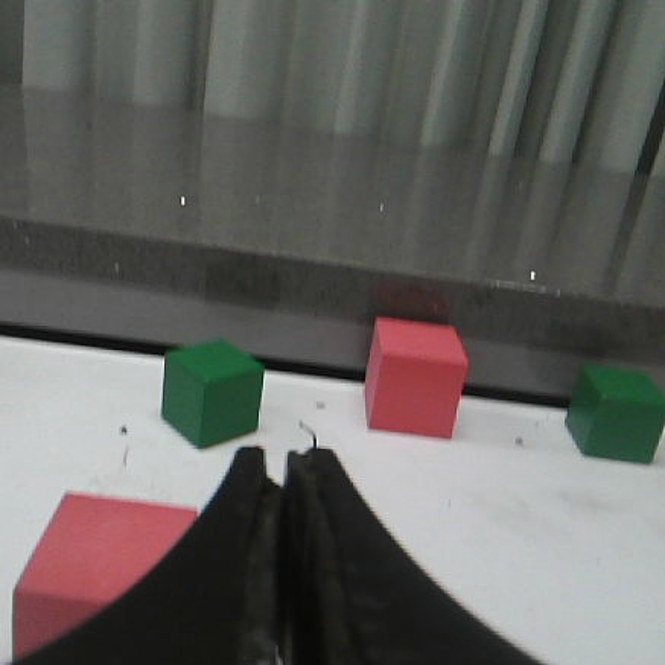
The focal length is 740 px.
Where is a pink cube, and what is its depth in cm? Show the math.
Position in the image: (419, 358)
Opposite edges: (409, 433), (423, 323)
Span in the image = sqrt((423 - 409)^2 + (433 - 323)^2) = 111 px
Physical span ≈ 8.3 cm
Depth = focal length * physical span / span in the image = 740 * 8.3 / 111 = 55.3 cm
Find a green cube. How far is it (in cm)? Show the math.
Position in the image: (212, 381)
Opposite edges: (212, 341), (212, 445)
Span in the image = 445 - 341 = 104 px
Physical span ≈ 6.9 cm
Depth = focal length * physical span / span in the image = 740 * 6.9 / 104 = 49.1 cm
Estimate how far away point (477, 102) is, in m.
1.13
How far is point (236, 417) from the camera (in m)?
0.49
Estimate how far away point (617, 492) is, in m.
0.50
